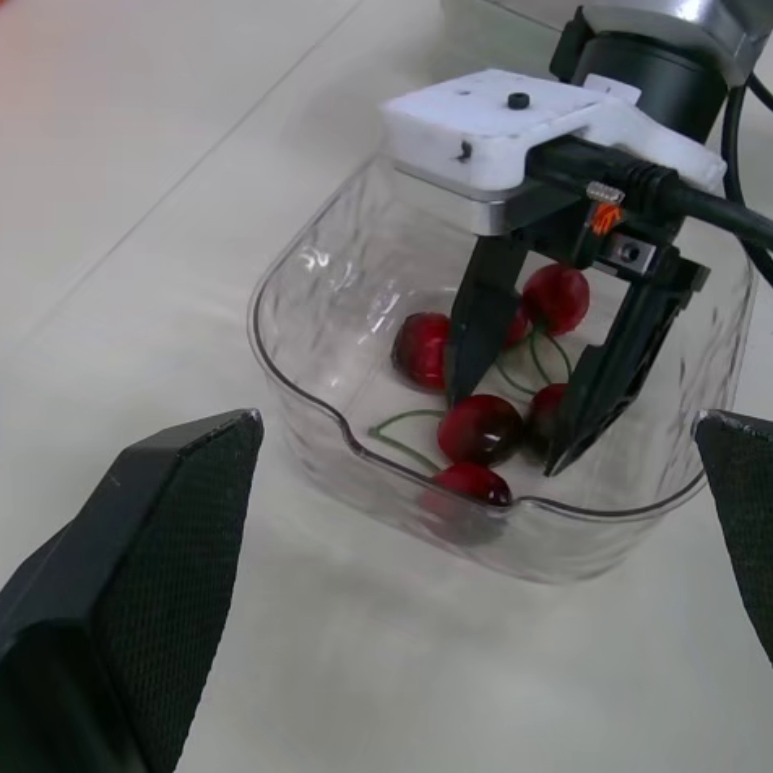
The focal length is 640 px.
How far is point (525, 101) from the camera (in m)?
0.146
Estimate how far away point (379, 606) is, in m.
0.221
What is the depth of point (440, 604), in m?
0.223
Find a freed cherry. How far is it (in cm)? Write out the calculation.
Pixel: (416, 354)
Edge pixels: (417, 385), (422, 313)
Size in pixels = √((422 − 417)² + (385 − 313)²) = 72 px
Actual size ≈ 2.9 cm
Depth = focal length × actual size / size in pixels = 640 × 2.9 / 72 = 25.8 cm
